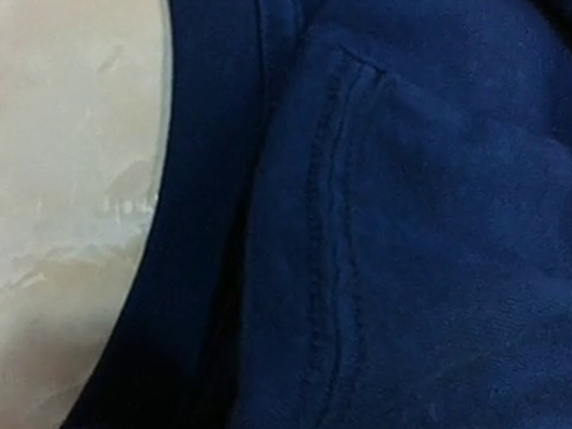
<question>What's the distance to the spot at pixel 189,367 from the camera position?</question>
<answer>Maybe 0.104 m.</answer>
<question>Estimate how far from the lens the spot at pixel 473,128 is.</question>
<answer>Looks like 0.118 m.</answer>
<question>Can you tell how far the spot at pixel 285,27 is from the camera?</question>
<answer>The depth is 0.117 m.</answer>
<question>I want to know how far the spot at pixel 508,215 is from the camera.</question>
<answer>0.116 m or so.</answer>
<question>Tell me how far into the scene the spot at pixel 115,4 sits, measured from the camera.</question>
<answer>0.115 m, roughly.</answer>
